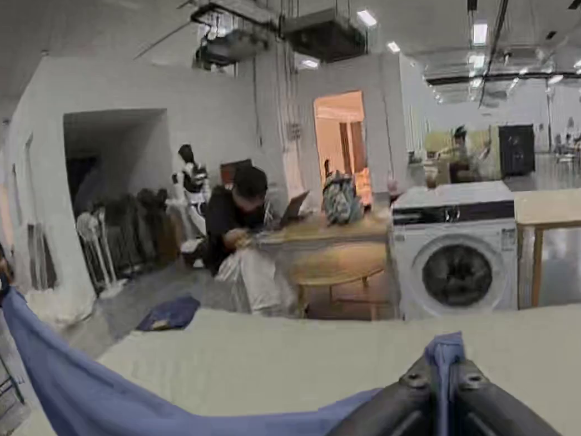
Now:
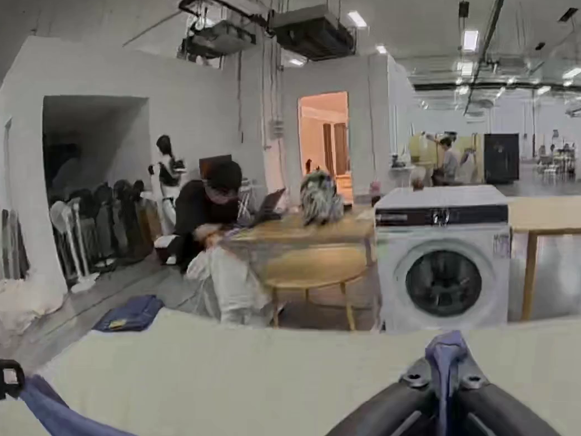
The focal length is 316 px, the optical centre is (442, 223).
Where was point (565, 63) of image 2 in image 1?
[576, 51]
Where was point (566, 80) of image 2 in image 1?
[579, 68]
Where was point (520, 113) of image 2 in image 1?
[535, 103]
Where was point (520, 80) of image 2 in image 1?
[533, 70]
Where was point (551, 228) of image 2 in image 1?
[556, 221]
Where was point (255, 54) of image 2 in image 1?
[268, 58]
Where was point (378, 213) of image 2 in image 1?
[394, 213]
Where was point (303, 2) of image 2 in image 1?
[312, 6]
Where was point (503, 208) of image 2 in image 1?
[509, 204]
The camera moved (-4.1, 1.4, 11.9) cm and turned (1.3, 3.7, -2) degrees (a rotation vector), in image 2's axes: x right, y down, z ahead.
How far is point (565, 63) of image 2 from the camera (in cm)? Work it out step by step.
Same point in image 1: (576, 51)
Lens distortion: too large to triangulate
Depth ≈ 723.0 cm
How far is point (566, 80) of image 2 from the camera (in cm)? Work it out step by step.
Same point in image 1: (579, 68)
Lens distortion: too large to triangulate
Depth ≈ 737.2 cm
